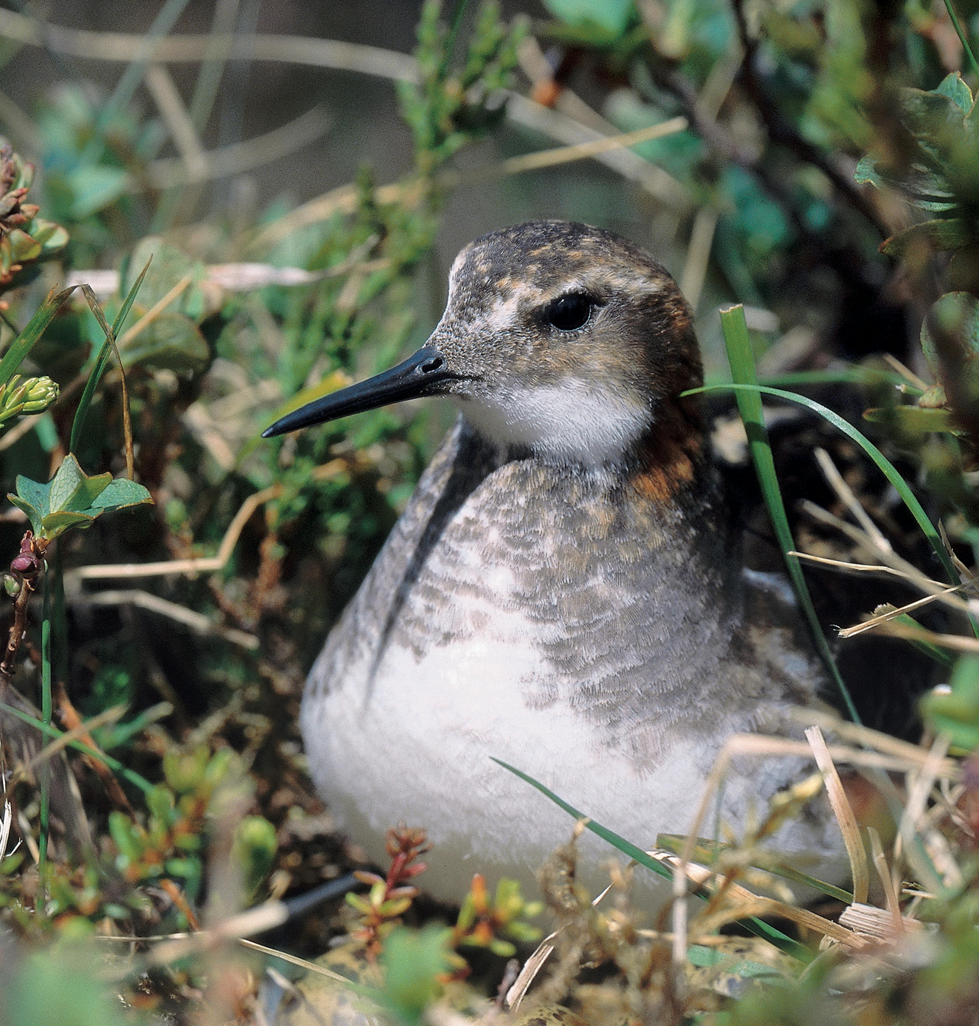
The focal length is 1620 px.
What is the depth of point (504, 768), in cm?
14.9
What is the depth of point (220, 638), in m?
0.184
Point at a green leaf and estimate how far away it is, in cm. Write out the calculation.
Location: (770, 482)
Edge pixels: (723, 310), (856, 722)
Size in pixels = sqrt((856 - 723)**2 + (722 - 310)**2) = 433 px
Actual size ~ 4.1 cm
Distance = focal length * actual size / size in pixels = 1620 * 4.1 / 433 = 15.3 cm
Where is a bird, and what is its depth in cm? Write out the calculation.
Location: (556, 585)
Edge pixels: (531, 887), (561, 221)
Size in pixels = sqrt((561 - 531)**2 + (887 - 221)**2) = 667 px
Actual size ~ 6.4 cm
Distance = focal length * actual size / size in pixels = 1620 * 6.4 / 667 = 15.5 cm
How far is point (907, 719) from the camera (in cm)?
17.3
